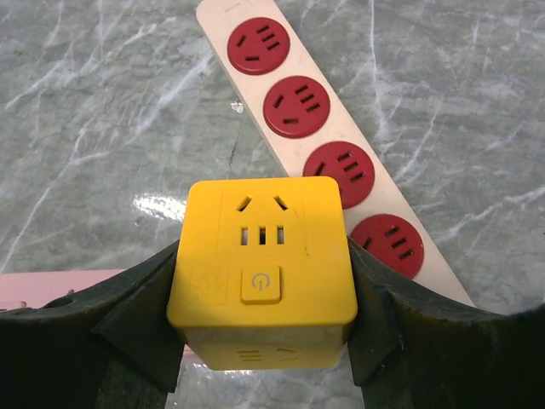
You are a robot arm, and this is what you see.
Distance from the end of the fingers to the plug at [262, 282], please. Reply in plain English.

About 44 millimetres straight-line.

